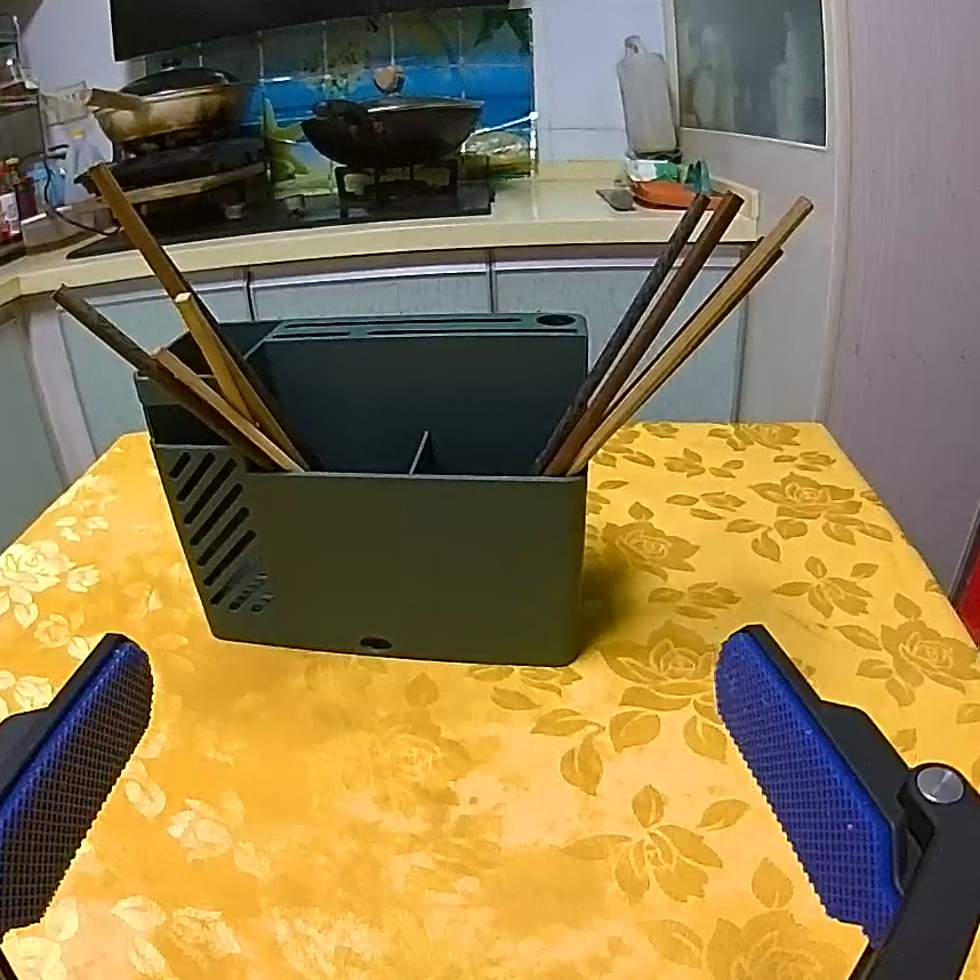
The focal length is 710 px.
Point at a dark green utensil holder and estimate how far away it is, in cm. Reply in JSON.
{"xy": [424, 543], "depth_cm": 32.3}
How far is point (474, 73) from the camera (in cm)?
135.3
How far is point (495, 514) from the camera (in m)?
0.309
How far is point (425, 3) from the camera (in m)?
1.183
